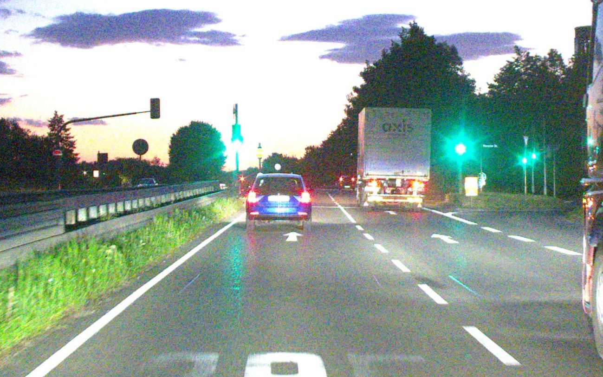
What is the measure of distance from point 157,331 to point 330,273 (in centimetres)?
901

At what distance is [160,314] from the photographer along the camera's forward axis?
17085mm

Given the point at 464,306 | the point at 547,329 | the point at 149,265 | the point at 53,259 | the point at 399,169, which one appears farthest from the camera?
the point at 399,169

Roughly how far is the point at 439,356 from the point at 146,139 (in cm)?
4532

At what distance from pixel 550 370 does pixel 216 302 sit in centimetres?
679

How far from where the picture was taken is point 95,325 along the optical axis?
15.6 m

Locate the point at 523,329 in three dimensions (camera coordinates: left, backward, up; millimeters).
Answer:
(-2206, -15830, -1391)

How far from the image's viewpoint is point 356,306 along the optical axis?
59.4 ft

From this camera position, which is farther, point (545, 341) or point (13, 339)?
point (545, 341)

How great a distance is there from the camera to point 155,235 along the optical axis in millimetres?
27974

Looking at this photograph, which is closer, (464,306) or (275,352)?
(275,352)

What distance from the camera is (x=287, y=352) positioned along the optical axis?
1359 cm

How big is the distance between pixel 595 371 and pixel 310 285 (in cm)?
918

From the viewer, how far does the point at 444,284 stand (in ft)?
71.7

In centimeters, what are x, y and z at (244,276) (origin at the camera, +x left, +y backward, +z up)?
(83, -2327, -127)

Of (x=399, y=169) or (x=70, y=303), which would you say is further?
(x=399, y=169)

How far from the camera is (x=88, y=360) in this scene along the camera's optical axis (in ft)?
42.2

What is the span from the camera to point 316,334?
1504 cm

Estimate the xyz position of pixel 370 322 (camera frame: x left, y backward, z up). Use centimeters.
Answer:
(-70, -1616, -136)

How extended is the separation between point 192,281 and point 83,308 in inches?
219

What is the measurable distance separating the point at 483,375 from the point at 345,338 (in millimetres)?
2934

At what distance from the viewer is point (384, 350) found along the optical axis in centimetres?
1386

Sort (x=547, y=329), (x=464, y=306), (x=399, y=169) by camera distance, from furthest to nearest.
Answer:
(x=399, y=169), (x=464, y=306), (x=547, y=329)
